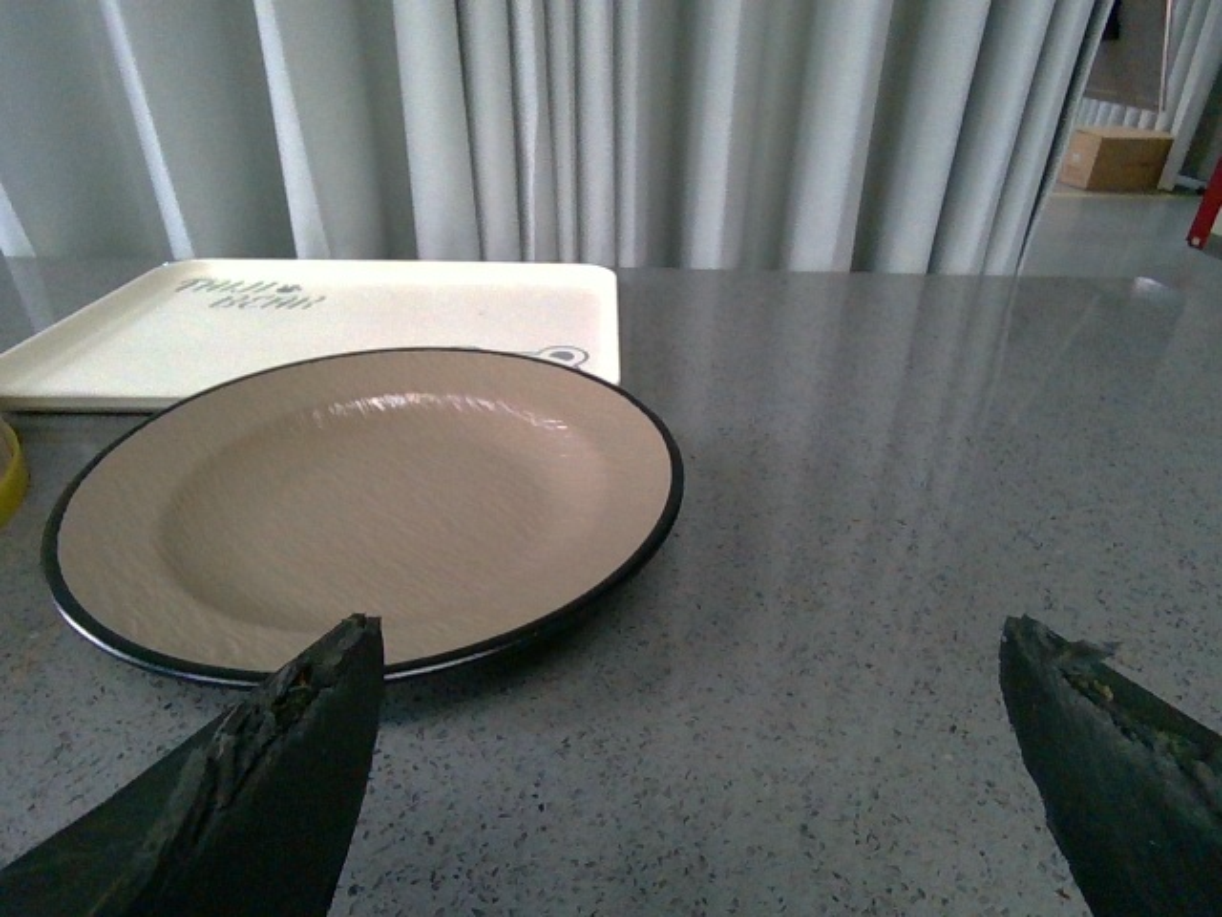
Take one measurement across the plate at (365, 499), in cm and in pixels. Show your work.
Actual size ≈ 21.2 cm
Edge pixels: (49, 527), (680, 502)
Apparent size = √((680 − 49)² + (527 − 502)²) = 631 px
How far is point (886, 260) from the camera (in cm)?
72.4
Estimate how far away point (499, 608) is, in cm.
23.8
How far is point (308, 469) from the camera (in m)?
0.33
